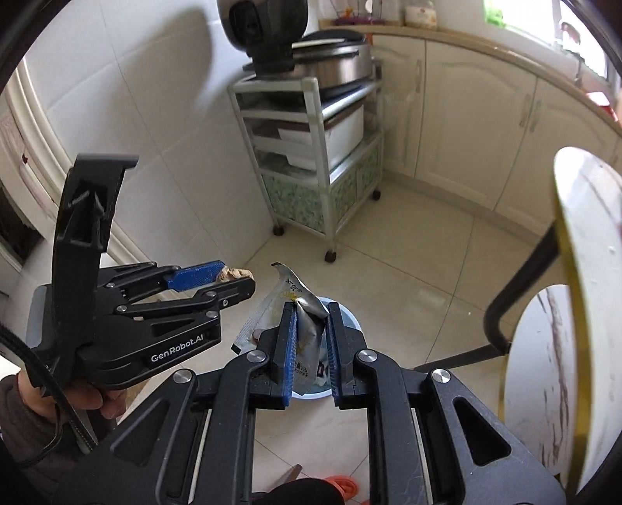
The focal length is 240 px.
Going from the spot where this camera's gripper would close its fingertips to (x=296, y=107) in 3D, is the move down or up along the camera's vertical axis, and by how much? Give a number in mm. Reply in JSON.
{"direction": "up", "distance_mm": 397}

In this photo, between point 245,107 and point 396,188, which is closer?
point 245,107

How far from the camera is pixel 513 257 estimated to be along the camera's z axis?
0.824m

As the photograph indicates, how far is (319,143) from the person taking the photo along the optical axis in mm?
594

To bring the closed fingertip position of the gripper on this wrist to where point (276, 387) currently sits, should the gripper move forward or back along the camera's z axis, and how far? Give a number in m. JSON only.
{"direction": "back", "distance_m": 0.061}

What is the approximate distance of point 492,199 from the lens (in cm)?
83.0

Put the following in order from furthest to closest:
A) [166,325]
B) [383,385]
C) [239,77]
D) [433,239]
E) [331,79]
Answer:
1. [433,239]
2. [239,77]
3. [331,79]
4. [166,325]
5. [383,385]

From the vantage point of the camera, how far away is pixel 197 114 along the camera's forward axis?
0.563 meters

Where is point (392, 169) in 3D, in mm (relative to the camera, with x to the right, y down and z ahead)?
(422, -405, 1102)

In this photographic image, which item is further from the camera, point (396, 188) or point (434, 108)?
point (396, 188)

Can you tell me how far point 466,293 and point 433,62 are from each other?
34.77 inches

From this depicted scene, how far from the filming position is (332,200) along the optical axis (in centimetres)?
79.5

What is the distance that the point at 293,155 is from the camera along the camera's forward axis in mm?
694

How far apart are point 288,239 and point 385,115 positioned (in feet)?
2.321

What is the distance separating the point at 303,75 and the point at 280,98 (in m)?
0.105

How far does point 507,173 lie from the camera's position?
0.690m

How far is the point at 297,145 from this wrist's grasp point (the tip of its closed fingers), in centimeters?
62.0

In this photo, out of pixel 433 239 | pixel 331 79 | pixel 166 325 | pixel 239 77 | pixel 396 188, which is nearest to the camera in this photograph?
pixel 166 325

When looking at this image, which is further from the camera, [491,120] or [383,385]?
[491,120]

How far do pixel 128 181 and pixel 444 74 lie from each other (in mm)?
1063

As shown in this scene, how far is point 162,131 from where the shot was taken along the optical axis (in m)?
0.505

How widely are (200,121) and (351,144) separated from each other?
1.670 ft

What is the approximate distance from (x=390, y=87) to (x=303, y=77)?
1.724 feet

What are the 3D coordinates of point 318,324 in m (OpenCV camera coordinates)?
(0.006, 0.038, 0.122)

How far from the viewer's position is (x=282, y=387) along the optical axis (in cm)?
6.9

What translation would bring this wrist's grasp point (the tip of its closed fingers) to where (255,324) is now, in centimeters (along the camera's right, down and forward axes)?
(-3.2, 0.7, 0.9)

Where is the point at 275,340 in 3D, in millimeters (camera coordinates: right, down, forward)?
(-13, 37, 94)
